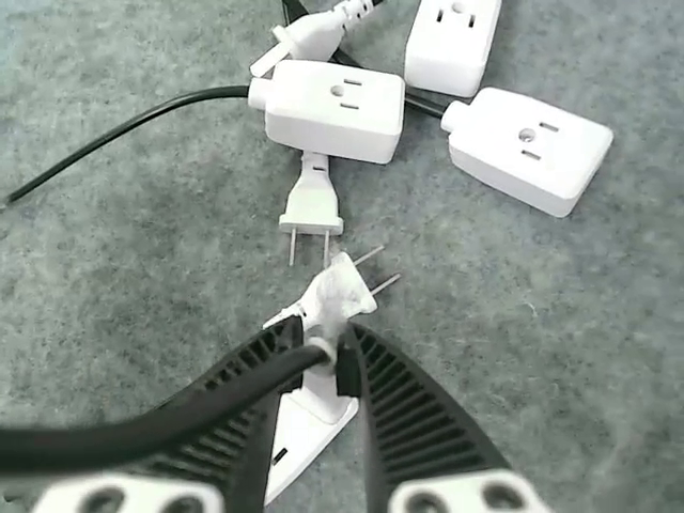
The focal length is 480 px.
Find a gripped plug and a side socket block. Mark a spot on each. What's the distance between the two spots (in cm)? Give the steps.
Gripped plug: at (344, 290), depth ≈ 16.7 cm
Side socket block: at (528, 149), depth ≈ 16.7 cm
Gap across the image ≈ 8.0 cm
Depth gap = 16.7 - 16.7 = 0.0 cm
Straight-line distance = sqrt(gap across the image^2 + depth gap^2) = sqrt(8.0^2 + 0.0^2) = 8.0 cm
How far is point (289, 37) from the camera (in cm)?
18.0
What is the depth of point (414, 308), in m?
0.182
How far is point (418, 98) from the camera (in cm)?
19.5
